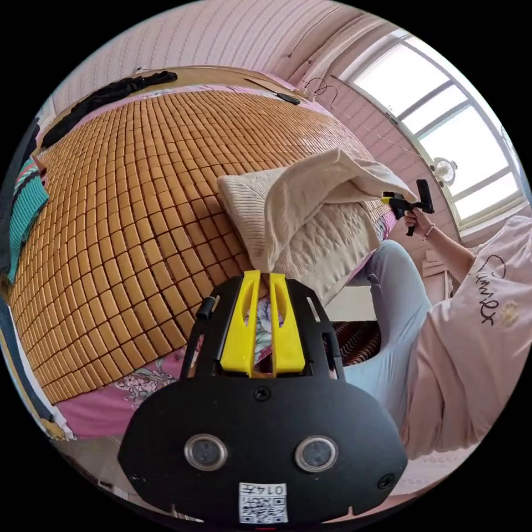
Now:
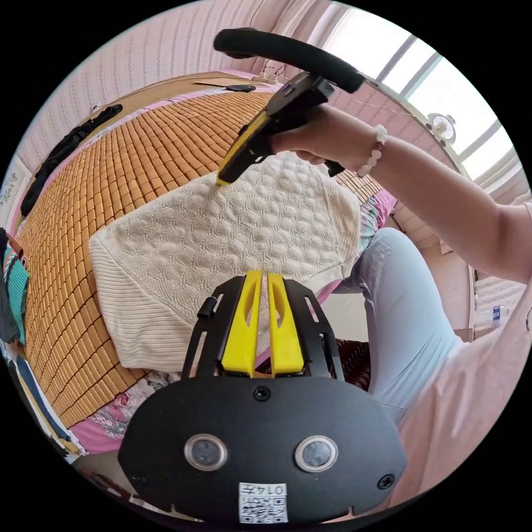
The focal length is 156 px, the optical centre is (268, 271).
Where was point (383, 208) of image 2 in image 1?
[388, 226]
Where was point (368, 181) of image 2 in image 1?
[380, 204]
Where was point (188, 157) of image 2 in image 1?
[270, 148]
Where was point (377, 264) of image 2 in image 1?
[383, 262]
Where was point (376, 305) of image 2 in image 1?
[383, 289]
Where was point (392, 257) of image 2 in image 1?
[393, 259]
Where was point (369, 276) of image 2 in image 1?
[377, 269]
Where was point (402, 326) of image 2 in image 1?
[402, 301]
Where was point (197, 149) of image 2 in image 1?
[275, 144]
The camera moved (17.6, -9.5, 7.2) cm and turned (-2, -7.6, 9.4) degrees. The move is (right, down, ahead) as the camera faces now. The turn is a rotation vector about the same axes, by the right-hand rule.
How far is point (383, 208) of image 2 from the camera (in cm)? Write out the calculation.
Match in image 1: (388, 226)
Lens distortion: too large to triangulate
Depth ~ 38.4 cm
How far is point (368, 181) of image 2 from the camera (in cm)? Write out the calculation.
Match in image 1: (380, 204)
Lens distortion: too large to triangulate
Depth ~ 39.3 cm
